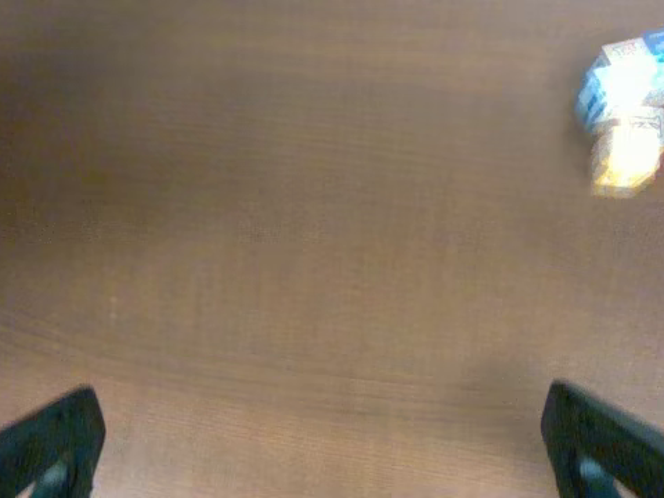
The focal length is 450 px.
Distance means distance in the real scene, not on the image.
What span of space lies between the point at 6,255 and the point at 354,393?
10.94 inches

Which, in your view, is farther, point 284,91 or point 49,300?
point 284,91

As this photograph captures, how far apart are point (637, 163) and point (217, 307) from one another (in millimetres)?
300

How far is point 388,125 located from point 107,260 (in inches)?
9.35

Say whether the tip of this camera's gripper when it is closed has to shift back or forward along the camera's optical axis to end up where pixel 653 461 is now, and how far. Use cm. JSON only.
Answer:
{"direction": "back", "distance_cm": 3.0}

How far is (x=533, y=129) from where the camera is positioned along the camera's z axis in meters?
0.350

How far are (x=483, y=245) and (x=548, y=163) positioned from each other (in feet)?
0.283

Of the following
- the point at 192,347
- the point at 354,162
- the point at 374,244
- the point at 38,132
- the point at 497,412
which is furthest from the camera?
the point at 38,132

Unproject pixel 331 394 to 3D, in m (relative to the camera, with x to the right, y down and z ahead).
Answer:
(-0.001, 0.093, 0.286)

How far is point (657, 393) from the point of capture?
0.911ft

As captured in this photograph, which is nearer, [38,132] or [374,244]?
[374,244]

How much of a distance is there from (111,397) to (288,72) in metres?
0.285

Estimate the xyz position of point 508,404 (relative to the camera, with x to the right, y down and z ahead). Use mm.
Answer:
(110, 97, 279)

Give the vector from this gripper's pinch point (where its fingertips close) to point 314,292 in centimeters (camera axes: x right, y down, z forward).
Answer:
(-1.0, -0.4, 21.6)

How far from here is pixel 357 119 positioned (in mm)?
361

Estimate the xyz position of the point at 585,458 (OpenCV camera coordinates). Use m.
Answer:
(0.046, 0.038, 0.082)

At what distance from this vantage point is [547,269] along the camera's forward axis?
0.310 metres

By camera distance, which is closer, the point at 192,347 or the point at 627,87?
the point at 192,347

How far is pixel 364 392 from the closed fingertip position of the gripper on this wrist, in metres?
0.200

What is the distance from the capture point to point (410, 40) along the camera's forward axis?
1.275ft

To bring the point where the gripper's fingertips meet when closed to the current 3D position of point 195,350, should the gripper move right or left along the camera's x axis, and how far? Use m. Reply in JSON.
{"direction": "left", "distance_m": 0.089}

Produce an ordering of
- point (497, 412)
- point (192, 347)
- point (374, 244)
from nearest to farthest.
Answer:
1. point (497, 412)
2. point (192, 347)
3. point (374, 244)

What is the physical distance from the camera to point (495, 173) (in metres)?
0.338

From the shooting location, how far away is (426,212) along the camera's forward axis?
32.9cm

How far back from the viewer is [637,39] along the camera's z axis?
342 mm

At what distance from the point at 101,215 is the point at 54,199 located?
0.044 m

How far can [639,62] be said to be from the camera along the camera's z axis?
0.332 meters
